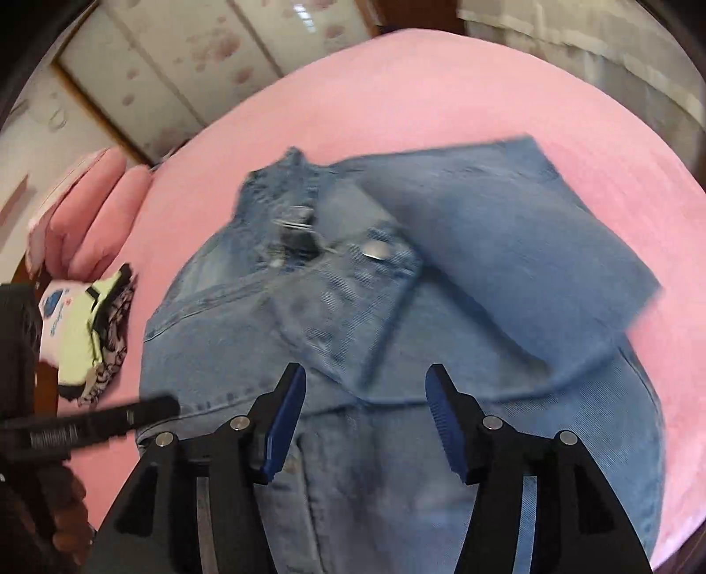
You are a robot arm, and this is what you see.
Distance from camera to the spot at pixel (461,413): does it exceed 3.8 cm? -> yes
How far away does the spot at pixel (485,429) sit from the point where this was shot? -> 7.0 cm
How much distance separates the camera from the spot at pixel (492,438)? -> 6.6 cm
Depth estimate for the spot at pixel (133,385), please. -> 35.6 cm
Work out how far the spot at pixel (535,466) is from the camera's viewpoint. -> 5.7 cm
